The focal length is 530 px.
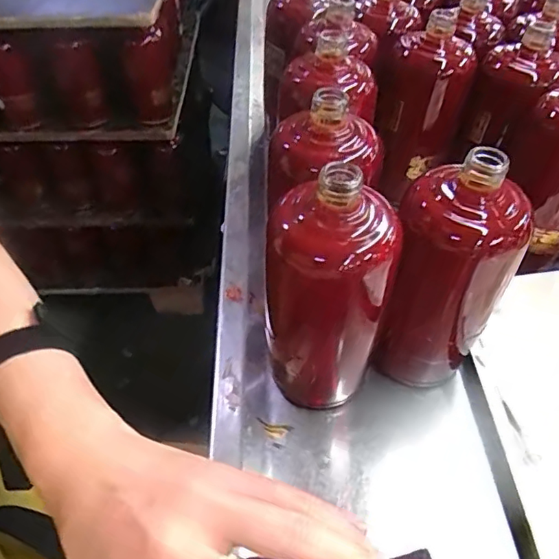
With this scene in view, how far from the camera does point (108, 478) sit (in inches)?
10.22

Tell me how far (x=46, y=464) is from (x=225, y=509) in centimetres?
10.6

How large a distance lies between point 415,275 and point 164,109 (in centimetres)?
78.9

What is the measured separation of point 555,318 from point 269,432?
26.4 cm

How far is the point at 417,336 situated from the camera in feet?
1.272

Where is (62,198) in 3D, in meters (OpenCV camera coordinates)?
(-0.463, -0.172, 1.135)

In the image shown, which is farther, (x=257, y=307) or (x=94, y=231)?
(x=94, y=231)

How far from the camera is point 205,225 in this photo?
4.126ft

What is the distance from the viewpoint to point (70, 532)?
0.253 metres

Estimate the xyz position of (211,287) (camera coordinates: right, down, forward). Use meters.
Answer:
(-0.166, 0.019, 1.307)

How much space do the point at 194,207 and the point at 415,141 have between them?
2.536 ft

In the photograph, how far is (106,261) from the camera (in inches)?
52.12

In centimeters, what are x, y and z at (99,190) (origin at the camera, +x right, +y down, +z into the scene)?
(-37.8, -18.7, 112.2)

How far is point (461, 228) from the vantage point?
32.2 cm

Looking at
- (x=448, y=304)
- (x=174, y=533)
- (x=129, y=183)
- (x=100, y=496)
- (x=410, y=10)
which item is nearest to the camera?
(x=174, y=533)

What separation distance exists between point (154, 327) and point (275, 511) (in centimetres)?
116.5

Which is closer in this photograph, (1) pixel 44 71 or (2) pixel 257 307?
(2) pixel 257 307

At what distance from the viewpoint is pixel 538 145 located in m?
0.484

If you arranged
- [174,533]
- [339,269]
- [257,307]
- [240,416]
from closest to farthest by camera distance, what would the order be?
[174,533], [339,269], [240,416], [257,307]

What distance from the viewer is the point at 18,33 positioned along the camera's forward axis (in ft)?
2.939

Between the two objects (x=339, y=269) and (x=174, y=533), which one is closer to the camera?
(x=174, y=533)

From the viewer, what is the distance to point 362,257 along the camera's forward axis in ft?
1.012

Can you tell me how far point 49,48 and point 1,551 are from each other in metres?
0.857
